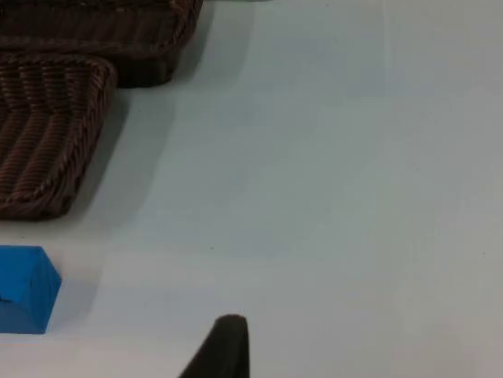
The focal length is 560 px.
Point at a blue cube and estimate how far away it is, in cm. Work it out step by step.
Pixel: (15, 290)
Edges: (21, 246), (21, 333)
Size in pixels = 333 - 246 = 87 px
Actual size ≈ 6.6 cm
Depth = focal length * actual size / size in pixels = 560 * 6.6 / 87 = 42.5 cm
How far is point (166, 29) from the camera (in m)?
0.663
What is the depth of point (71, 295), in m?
0.453
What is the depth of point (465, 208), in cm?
49.3
